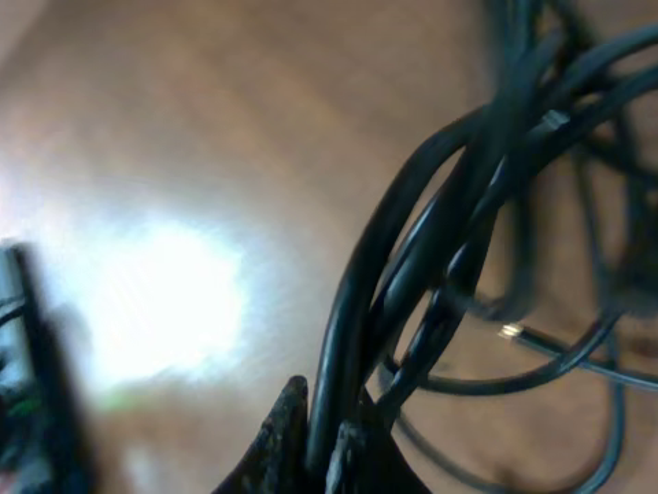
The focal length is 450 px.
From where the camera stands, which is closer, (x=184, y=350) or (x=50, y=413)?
(x=184, y=350)

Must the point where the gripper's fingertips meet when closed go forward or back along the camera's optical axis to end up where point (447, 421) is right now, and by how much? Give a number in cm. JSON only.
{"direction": "forward", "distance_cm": 12.7}

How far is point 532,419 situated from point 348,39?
0.28 metres

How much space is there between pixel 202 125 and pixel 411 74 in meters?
0.19

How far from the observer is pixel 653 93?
0.728ft

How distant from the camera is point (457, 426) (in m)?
0.22

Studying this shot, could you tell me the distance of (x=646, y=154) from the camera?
0.22m

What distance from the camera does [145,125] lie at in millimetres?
424

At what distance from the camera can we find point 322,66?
0.34 m

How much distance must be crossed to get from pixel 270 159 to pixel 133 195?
0.15m

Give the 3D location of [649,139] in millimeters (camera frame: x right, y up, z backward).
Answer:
(157, 53, -217)

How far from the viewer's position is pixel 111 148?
1.445 feet

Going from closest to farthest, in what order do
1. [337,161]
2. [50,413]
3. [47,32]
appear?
[337,161], [50,413], [47,32]

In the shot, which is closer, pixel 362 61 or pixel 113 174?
pixel 362 61

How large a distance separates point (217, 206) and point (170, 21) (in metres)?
0.25

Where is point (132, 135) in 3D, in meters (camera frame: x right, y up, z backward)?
(-0.192, 0.109, -0.430)

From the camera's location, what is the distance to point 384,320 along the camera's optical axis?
91 mm

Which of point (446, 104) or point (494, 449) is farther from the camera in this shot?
point (446, 104)

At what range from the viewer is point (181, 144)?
39.0cm

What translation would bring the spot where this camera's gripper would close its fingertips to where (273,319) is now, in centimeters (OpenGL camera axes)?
(-3.5, -1.2, -19.4)

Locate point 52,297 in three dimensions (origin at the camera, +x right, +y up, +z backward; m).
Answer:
(-0.261, -0.047, -0.415)

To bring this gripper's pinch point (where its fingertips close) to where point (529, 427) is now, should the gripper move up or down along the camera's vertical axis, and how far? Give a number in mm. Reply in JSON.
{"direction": "down", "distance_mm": 49}

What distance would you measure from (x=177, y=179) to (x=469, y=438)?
296 mm

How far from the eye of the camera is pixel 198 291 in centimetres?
32.8

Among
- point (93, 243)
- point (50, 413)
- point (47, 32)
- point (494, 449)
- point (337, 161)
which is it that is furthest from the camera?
point (47, 32)

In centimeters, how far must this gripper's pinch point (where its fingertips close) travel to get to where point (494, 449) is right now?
15.1

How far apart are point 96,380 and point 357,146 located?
0.27 meters
